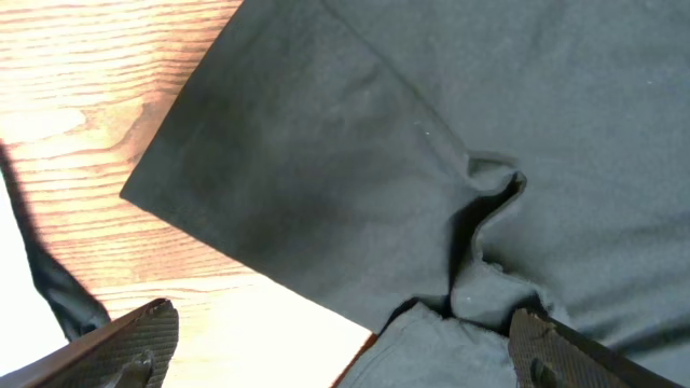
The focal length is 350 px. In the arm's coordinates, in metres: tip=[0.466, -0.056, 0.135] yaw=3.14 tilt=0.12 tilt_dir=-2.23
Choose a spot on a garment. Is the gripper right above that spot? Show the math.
Garment: at (368, 114)
Where the gripper would land: (328, 170)
Offset right in the image ≈ 0.024 m
Offset up in the image ≈ 0.036 m
Image right, in the arm's axes = (cos(yaw), sin(yaw)) = (cos(3.14), sin(3.14)) = (-1.000, 0.002)
Image up, in the arm's axes = (-sin(yaw), cos(yaw)) = (-0.002, -1.000)
Move = offset right × image right + offset up × image up = 0.024 × (-1.000, 0.002) + 0.036 × (-0.002, -1.000) = (-0.024, -0.036) m
Target = tip + move = (0.466, -0.056) + (-0.024, -0.036) = (0.442, -0.092) m
Distance to move = √((-0.024)² + (-0.036)²) = 0.043 m
Lined up (within 0.02 m)? 0.043 ≥ 0.02, so no
